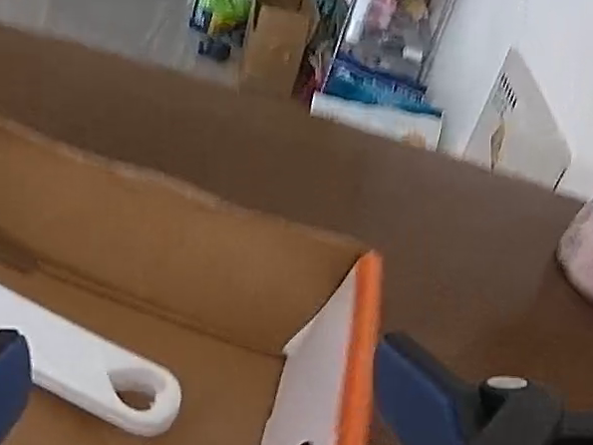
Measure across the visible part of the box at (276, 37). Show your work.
Real size ≈ 18.0 cm
Edge pixels: (247, 31), (307, 44)
Size in the image = √((307 - 247)² + (44 - 31)²) = 61 px
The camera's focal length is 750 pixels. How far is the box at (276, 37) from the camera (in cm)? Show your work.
Distance = focal length × real size / size in the image = 750 × 18.0 / 61 = 221.3 cm
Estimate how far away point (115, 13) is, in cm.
252.9
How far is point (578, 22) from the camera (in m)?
1.084
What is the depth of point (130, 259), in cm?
30.8
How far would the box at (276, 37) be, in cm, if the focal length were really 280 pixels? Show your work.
Distance = focal length × real size / size in the image = 280 × 18.0 / 61 = 82.6 cm
